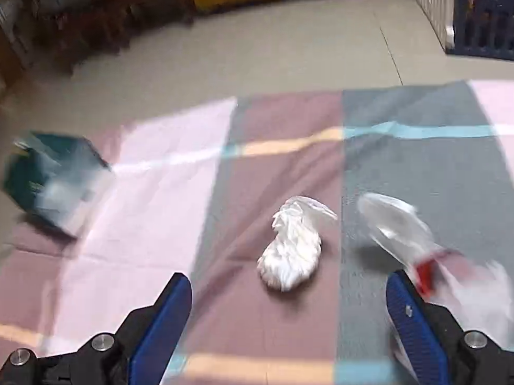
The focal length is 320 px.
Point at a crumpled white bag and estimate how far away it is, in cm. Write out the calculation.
Position in the image: (290, 250)
Edge pixels: (276, 291), (312, 198)
Size in the image = √((312 − 276)² + (291 − 198)²) = 100 px
True size ≈ 6.6 cm
Depth = focal length × true size / size in the image = 320 × 6.6 / 100 = 21.1 cm
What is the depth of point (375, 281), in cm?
21.0
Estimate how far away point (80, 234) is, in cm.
28.6
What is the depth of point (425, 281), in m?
0.152
